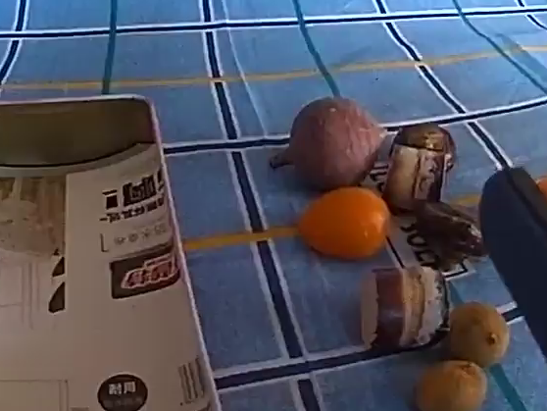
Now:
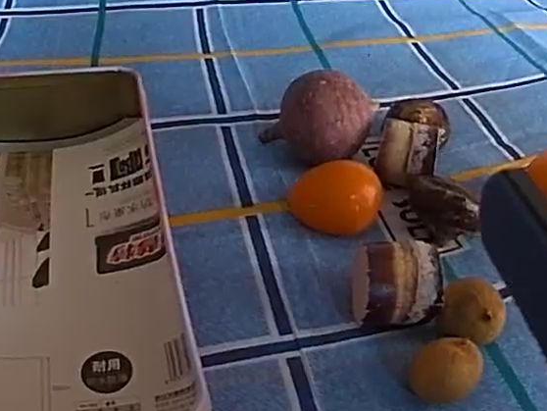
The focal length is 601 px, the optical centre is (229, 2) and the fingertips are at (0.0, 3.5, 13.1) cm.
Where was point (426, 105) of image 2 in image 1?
[433, 130]
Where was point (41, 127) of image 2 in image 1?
[55, 152]
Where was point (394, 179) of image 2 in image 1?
[402, 205]
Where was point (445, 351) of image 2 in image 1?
[451, 374]
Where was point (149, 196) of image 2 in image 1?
[163, 222]
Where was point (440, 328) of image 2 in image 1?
[446, 351]
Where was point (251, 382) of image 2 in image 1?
[263, 403]
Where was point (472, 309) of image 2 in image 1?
[476, 333]
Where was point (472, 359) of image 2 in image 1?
[477, 381]
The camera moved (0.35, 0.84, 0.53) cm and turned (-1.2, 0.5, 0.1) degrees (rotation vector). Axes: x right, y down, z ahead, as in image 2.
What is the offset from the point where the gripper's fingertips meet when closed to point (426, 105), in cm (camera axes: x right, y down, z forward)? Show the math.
Same point in image 1: (433, 130)
Lens distortion: too large to triangulate
Depth by eye: about 31.7 cm
Right of the camera: about 11.0 cm
Down from the camera: about 5.7 cm
From the fingertips = (right, down, depth) - fingertips = (11.0, 5.7, 31.7) - (0.0, 3.5, 13.1) = (11.0, 2.2, 18.6) cm
Would the fingertips close on that exact spot? no
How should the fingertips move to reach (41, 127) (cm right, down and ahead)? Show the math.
Same point in image 1: (55, 152)
Lens distortion: too large to triangulate
Depth by eye: about 30.8 cm
Right of the camera: about -10.1 cm
Down from the camera: about 6.7 cm
From the fingertips = (right, down, depth) - fingertips = (-10.1, 6.7, 30.8) - (0.0, 3.5, 13.1) = (-10.1, 3.2, 17.7) cm
Would the fingertips close on that exact spot? no
